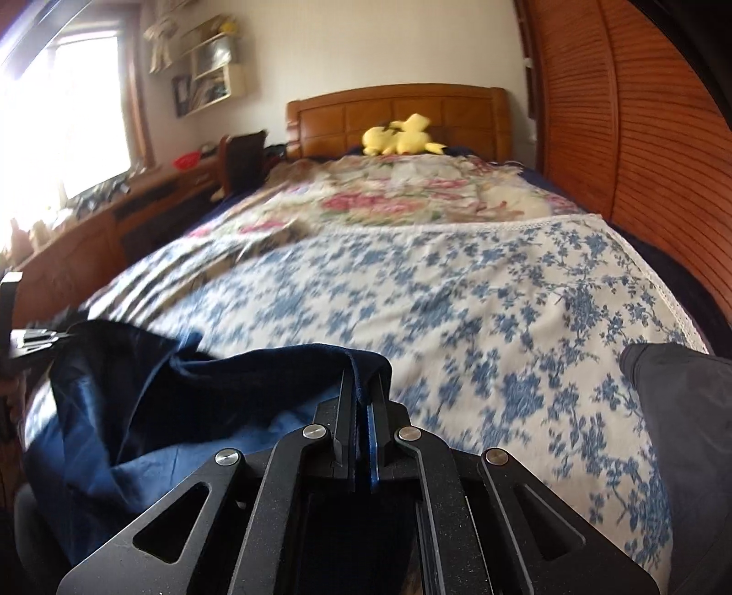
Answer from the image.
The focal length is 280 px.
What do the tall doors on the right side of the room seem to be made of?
Reddish-brown wood
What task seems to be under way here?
Handling or folding dark blue cloth
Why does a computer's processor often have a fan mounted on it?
The fan moves heat away from the processor so that it doesn't overheat.
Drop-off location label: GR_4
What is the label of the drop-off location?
The drop-off location is labelled GR_4.
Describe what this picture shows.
A gripper holds a dark blue piece of fabric over a bed with floral covers, in a bedroom with a bright window on the left and yellow plush toys at the far end of the bed.
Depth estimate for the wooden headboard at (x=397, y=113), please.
1.43m.
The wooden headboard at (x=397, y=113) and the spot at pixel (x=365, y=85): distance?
0.32m.
